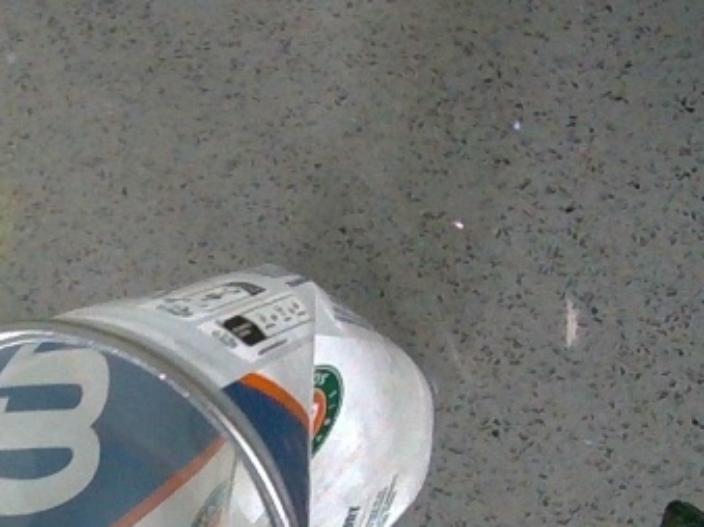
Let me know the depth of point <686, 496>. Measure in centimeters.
29.2 centimeters
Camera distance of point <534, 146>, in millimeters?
313 millimeters
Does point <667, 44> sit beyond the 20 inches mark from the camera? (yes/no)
no
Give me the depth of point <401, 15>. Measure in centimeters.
32.8 centimeters
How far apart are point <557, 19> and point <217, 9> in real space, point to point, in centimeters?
13.0 centimeters
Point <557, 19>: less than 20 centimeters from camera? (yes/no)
no
